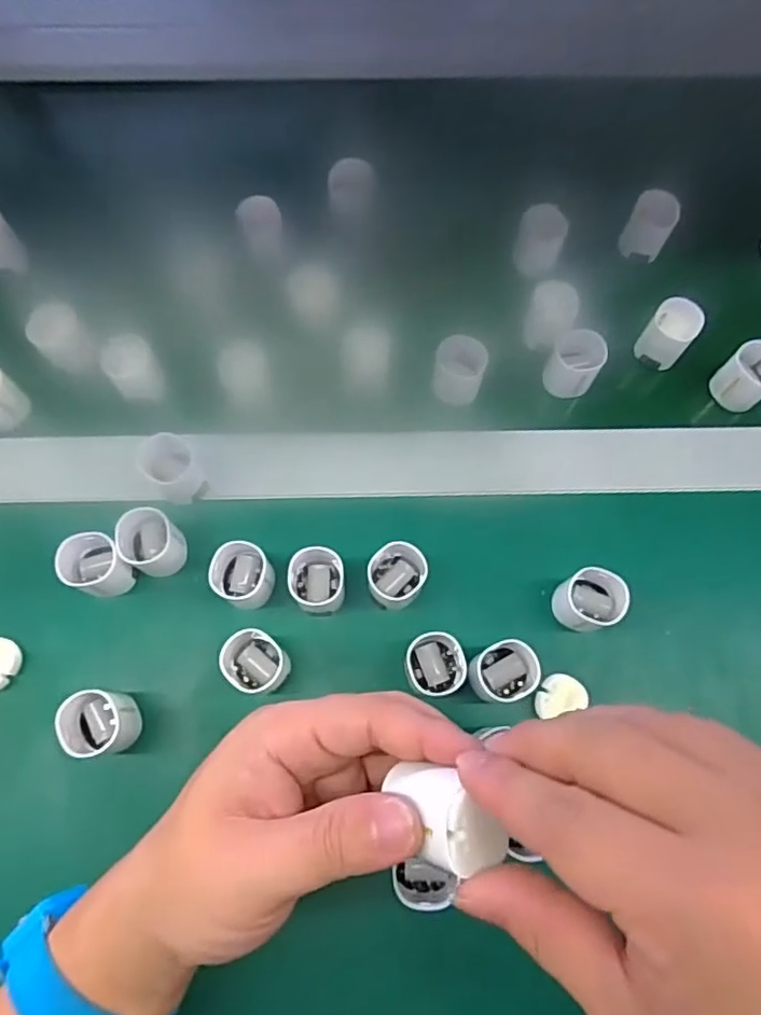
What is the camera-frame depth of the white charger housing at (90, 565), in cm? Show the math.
Opposite edges: (54, 570), (133, 570)
Real size parallel to the image plane: about 4.2 cm
Apparent size = 133 - 54 = 79 px
Focal length: about 660 px
Distance from the camera = focal length * real size / apparent size = 660 * 4.2 / 79 = 35.1 cm
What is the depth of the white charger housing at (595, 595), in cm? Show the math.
Opposite edges: (550, 600), (631, 600)
Real size parallel to the image plane: about 4.3 cm
Apparent size = 631 - 550 = 81 px
Distance from the camera = focal length * real size / apparent size = 660 * 4.3 / 81 = 35.0 cm
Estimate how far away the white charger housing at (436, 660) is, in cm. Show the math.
Opposite edges: (436, 631), (436, 697)
Real size parallel to the image plane: about 3.5 cm
Apparent size = 697 - 631 = 66 px
Distance from the camera = focal length * real size / apparent size = 660 * 3.5 / 66 = 35.0 cm
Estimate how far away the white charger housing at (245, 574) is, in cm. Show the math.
Opposite edges: (241, 540), (241, 608)
Real size parallel to the image plane: about 3.7 cm
Apparent size = 608 - 540 = 68 px
Distance from the camera = focal length * real size / apparent size = 660 * 3.7 / 68 = 35.9 cm
